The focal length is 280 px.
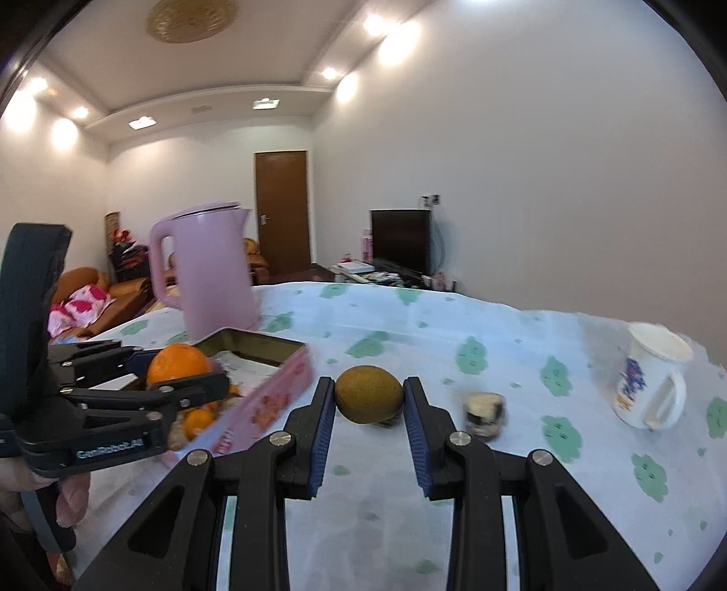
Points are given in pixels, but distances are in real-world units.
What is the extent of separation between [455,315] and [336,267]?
2.270 meters

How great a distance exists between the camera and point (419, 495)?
0.174 meters

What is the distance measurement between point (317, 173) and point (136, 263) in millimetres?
3005

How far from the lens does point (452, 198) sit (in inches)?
64.06

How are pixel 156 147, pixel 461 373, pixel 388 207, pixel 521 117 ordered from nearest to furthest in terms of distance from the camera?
pixel 461 373, pixel 521 117, pixel 388 207, pixel 156 147

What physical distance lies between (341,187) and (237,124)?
2.302 m

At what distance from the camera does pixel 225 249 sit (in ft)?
1.271

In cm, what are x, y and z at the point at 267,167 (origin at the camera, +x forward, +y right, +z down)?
(379.4, -157.3, -230.5)

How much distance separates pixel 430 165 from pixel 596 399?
1.880m

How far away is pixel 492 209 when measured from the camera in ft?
4.483

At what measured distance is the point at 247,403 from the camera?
0.216 meters

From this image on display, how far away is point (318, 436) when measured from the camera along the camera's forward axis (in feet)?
0.270

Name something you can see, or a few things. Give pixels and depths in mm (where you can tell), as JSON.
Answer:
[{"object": "brown door", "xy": [282, 209], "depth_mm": 4095}, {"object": "white mug", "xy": [651, 382]}]

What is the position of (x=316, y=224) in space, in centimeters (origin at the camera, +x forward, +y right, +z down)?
(422.4, -81.1, -141.4)

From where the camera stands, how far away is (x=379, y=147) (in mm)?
2247

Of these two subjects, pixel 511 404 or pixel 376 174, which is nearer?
pixel 511 404

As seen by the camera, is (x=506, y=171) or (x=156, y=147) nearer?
(x=506, y=171)

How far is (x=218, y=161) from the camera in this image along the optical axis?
3415 millimetres
